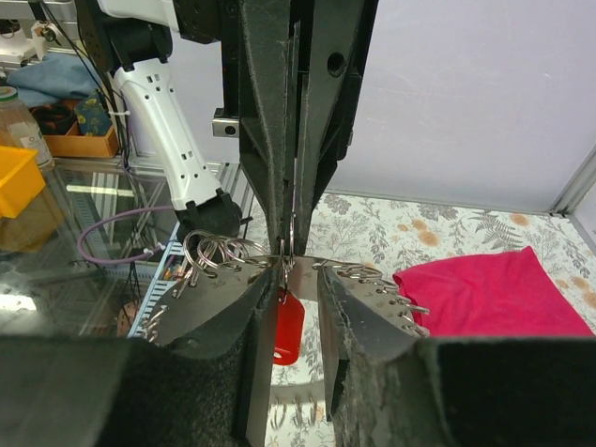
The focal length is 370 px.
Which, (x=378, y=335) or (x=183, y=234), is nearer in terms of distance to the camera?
(x=378, y=335)

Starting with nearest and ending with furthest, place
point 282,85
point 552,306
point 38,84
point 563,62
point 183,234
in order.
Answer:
point 282,85 < point 183,234 < point 552,306 < point 563,62 < point 38,84

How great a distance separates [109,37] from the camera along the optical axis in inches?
16.87

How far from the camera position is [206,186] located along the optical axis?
0.518 metres

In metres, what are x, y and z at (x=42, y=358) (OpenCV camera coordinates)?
(-0.023, 0.012, 0.033)

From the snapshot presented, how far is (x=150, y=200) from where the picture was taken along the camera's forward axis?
74.4cm

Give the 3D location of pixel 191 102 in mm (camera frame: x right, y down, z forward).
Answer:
(-220, -250, 764)

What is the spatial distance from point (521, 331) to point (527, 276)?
0.433 feet

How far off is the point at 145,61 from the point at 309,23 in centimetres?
38.3

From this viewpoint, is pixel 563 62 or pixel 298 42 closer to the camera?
pixel 298 42

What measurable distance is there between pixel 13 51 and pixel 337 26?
1344 millimetres

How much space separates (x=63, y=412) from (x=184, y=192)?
0.494m

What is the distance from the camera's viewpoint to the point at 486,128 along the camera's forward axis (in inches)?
29.74

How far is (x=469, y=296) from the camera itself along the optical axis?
601 mm

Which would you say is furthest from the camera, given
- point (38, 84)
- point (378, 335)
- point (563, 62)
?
point (38, 84)

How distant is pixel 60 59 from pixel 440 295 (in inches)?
40.69

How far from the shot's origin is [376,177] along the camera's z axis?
2.814ft

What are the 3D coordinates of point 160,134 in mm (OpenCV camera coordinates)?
(-180, -116, 483)

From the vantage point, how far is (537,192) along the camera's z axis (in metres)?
0.854

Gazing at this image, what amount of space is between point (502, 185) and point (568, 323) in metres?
0.367

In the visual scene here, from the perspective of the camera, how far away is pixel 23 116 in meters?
0.696

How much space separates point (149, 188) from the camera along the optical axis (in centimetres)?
77.4

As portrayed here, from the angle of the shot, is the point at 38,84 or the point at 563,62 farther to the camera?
the point at 38,84
